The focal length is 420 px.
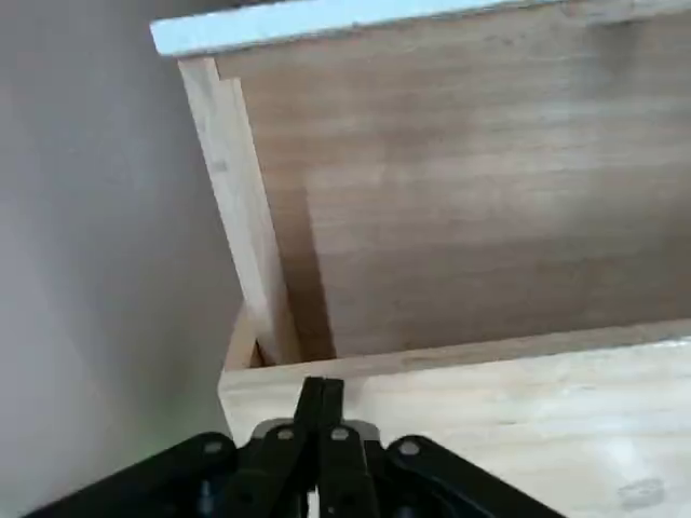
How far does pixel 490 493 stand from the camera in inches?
3.38

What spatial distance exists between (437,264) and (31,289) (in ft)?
1.191

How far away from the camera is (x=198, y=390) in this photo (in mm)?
433

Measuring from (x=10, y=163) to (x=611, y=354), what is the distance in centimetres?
40.8

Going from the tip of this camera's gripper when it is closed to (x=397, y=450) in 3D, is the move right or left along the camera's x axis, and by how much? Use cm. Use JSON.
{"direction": "right", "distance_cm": 2.1}

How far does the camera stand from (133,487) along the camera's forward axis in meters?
0.088

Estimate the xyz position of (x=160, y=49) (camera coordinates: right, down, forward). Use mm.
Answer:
(-52, -60, 116)

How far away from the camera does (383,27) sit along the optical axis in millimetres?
122

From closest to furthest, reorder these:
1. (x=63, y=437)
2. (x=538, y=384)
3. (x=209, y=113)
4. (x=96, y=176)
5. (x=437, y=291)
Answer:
(x=209, y=113), (x=538, y=384), (x=437, y=291), (x=96, y=176), (x=63, y=437)

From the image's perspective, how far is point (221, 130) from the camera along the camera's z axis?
14.3 cm

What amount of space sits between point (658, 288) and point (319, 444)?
0.219 metres

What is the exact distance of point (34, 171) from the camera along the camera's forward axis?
321 millimetres

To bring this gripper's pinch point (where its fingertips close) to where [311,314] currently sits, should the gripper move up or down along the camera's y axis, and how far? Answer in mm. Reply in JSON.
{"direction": "up", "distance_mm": 24}

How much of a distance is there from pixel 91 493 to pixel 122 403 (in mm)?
409

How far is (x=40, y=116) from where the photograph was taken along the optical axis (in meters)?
0.303

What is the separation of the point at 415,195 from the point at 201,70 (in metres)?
0.109

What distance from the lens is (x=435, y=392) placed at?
0.540ft

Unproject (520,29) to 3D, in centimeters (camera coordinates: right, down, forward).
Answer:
(5.4, -7.4, 13.0)

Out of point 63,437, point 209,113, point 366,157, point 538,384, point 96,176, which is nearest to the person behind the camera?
point 209,113

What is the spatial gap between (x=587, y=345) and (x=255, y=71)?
0.158 meters

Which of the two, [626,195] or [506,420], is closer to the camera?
[506,420]

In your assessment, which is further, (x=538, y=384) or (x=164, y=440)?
(x=164, y=440)

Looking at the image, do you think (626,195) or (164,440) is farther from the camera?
(164,440)

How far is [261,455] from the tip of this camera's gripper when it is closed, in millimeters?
58

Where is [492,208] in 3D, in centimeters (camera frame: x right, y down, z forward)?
(7.2, -2.8, 20.7)

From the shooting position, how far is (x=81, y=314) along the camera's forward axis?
0.385 m

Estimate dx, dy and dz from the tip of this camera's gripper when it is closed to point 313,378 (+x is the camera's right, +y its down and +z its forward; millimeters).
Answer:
(-4, -10, -7)
